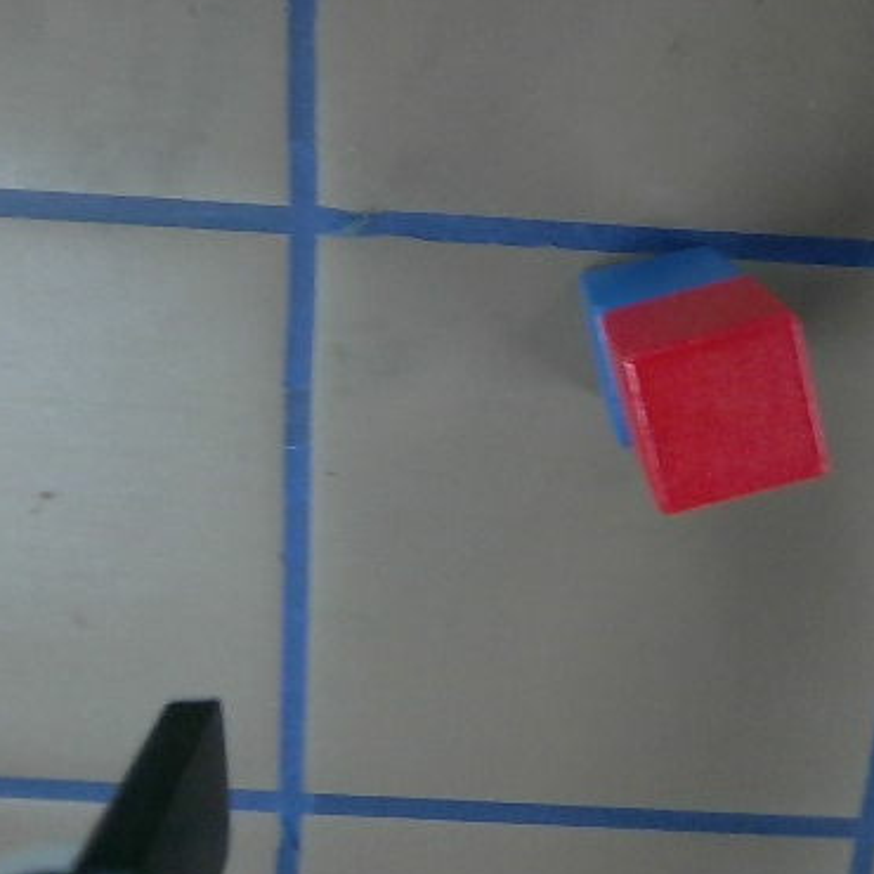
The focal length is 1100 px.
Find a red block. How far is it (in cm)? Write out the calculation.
Position in the image: (714, 379)
Edge pixels: (692, 289), (745, 495)
Apparent size = sqrt((745 - 692)^2 + (495 - 289)^2) = 213 px
True size: about 6.3 cm
Depth = focal length * true size / apparent size = 1100 * 6.3 / 213 = 32.5 cm
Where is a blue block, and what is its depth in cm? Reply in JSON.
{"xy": [610, 287], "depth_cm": 36.4}
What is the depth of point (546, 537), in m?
0.42
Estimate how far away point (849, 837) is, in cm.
45.5
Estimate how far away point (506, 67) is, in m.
0.37
